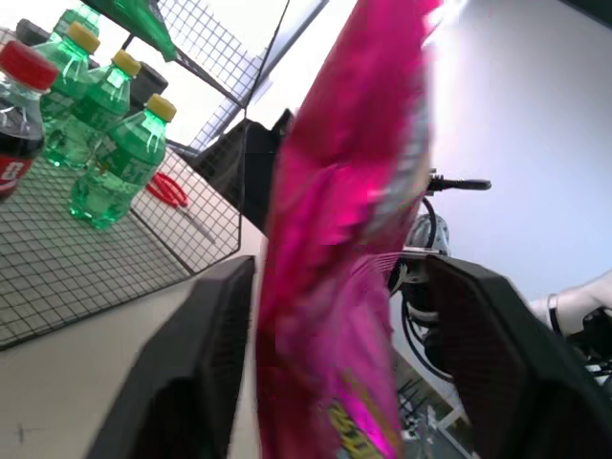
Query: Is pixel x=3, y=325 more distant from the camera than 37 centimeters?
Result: no
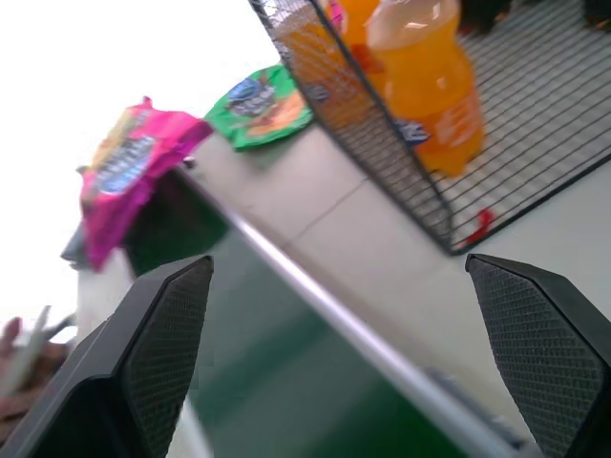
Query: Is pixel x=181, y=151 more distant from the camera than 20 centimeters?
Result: yes
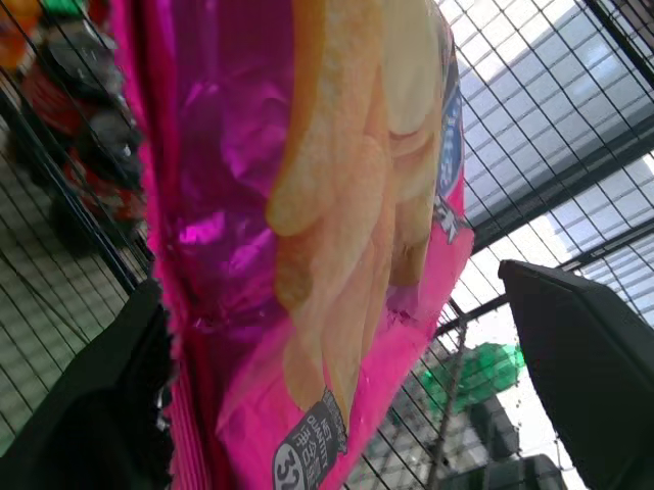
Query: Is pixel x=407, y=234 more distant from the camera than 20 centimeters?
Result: no
